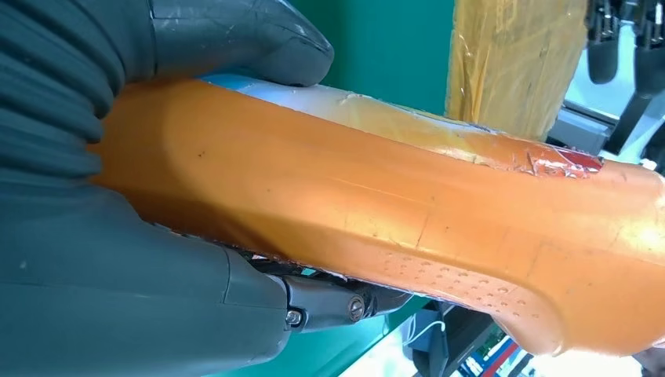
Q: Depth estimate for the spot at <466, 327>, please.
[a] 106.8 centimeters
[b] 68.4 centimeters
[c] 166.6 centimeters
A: [a] 106.8 centimeters
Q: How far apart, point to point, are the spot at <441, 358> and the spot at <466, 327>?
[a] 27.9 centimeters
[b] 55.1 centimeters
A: [a] 27.9 centimeters
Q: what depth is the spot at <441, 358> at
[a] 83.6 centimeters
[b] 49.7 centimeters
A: [a] 83.6 centimeters
